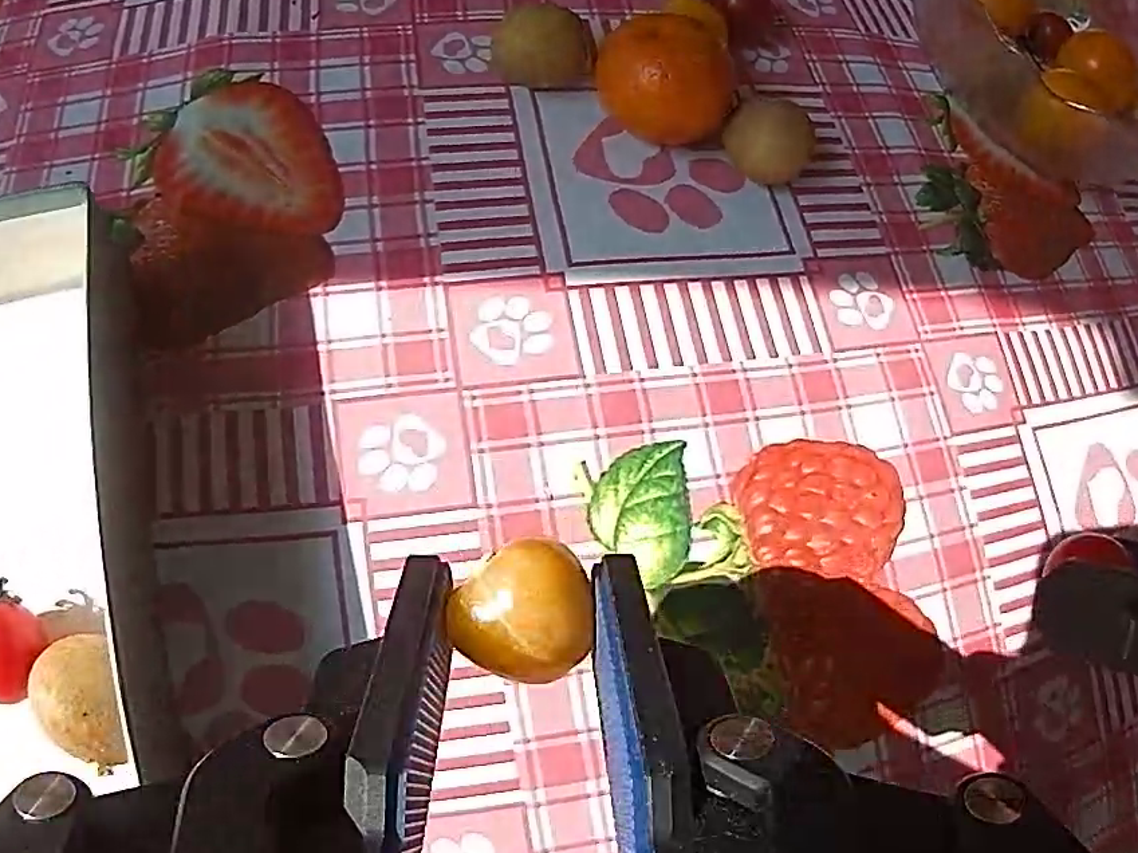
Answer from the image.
Q1. In 'the tan round fruit seen at (x=524, y=616) is ___ the camera than the small orange seen at (x=665, y=78)', which phrase, farther from or closer to, would make the sentence right?
A1. closer to

Q2. To bring the camera into contact with one of the tan round fruit seen at (x=524, y=616) or the small orange seen at (x=665, y=78), which needs more travel?
A2. the small orange

Q3. If the camera can't move and both are equally far away, which of the tan round fruit seen at (x=524, y=616) or the small orange seen at (x=665, y=78) would need a more telephoto setting to fill the picture?
A3. the tan round fruit

Q4. Is the arm less likely to bump nearby things while moving the small orange seen at (x=665, y=78) than while moving the tan round fruit seen at (x=524, y=616)?
A4. no

